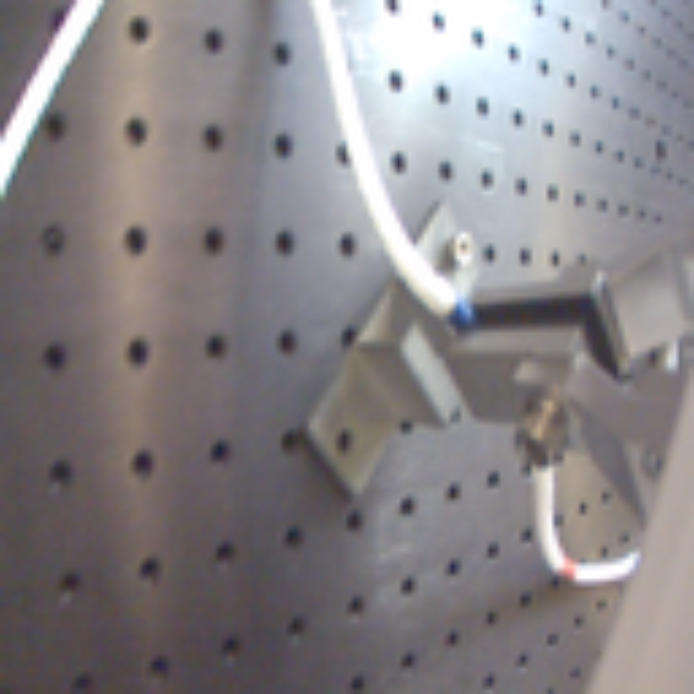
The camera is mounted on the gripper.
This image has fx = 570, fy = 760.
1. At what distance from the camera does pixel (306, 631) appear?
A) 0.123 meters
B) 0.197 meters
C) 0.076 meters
B) 0.197 meters
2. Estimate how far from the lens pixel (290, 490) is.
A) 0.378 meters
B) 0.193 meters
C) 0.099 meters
B) 0.193 meters
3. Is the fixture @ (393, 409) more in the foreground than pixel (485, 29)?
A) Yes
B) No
A) Yes
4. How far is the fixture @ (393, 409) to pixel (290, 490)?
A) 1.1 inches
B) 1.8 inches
B) 1.8 inches
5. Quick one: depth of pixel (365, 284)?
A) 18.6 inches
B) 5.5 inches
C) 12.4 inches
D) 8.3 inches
D) 8.3 inches
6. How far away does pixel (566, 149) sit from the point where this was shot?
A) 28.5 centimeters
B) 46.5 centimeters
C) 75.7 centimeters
A) 28.5 centimeters
